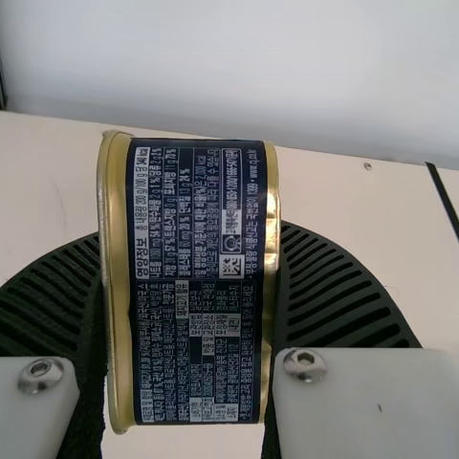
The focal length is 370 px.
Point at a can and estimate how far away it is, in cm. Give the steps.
Location: (198, 288)
Edge pixels: (186, 140), (196, 424)
Apparent size = √((196 - 186)² + (424 - 140)²) = 284 px
Real size ≈ 8.2 cm
Depth = focal length · real size / apparent size = 370 · 8.2 / 284 = 10.7 cm
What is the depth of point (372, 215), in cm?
61.2
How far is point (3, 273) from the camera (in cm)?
38.4
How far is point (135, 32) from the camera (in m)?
0.47
